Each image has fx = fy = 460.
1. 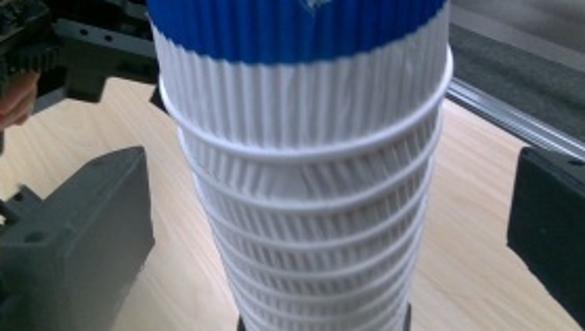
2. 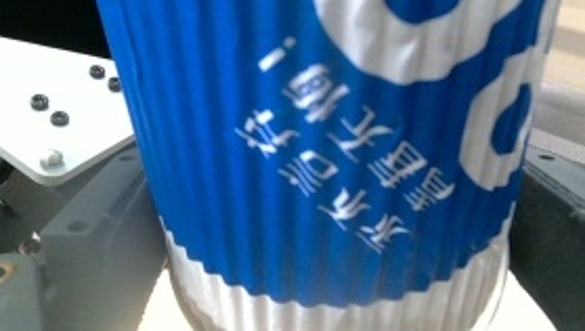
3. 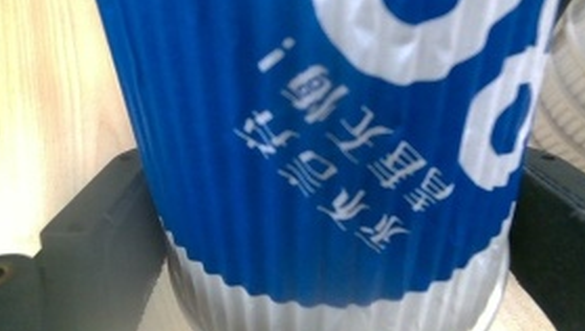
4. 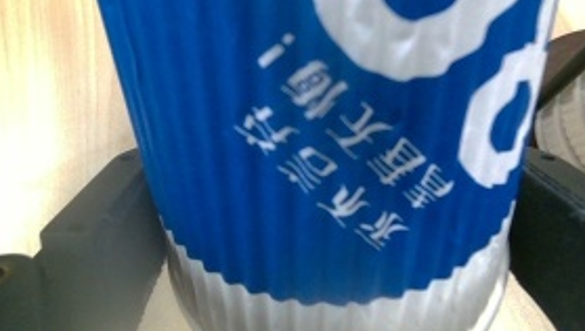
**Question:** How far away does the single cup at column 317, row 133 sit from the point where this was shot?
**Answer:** 2.0 inches

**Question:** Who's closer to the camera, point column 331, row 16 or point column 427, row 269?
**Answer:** point column 331, row 16

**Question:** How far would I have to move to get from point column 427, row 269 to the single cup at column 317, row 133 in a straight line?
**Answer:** 1.1 inches

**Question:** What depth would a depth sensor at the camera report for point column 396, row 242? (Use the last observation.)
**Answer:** 2.4 inches

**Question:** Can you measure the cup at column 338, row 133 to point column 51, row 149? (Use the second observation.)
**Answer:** 3.7 inches

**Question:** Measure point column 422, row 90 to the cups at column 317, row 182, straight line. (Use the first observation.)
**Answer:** 1.3 inches

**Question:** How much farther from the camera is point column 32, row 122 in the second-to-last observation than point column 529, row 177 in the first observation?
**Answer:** 6.1 inches

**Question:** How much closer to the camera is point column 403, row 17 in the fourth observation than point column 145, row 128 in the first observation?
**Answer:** 19.6 inches

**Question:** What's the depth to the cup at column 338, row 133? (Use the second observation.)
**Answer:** 2.0 inches

